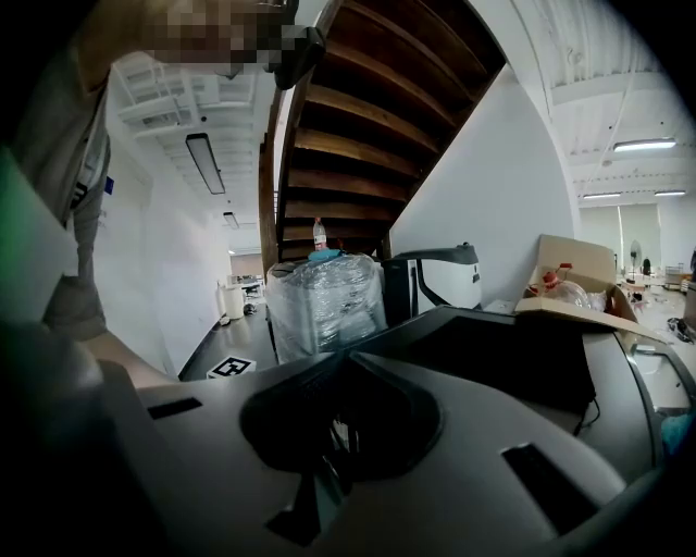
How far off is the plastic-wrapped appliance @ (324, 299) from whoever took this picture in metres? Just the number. 0.65
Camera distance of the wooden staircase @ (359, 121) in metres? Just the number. 0.79
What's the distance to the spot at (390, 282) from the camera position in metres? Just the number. 1.23
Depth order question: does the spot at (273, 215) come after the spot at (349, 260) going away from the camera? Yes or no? yes
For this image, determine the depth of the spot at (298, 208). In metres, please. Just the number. 1.28
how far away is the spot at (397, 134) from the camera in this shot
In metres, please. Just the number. 0.91
